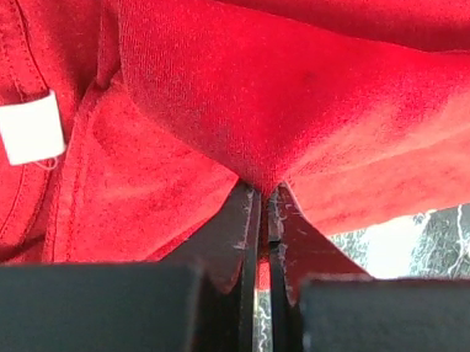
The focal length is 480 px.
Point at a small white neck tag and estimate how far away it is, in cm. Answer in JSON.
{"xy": [31, 131], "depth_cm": 18.0}
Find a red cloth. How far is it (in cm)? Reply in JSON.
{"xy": [402, 20], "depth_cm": 22.9}
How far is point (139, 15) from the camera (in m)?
0.16
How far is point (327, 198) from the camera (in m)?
0.27
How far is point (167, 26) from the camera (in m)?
0.16
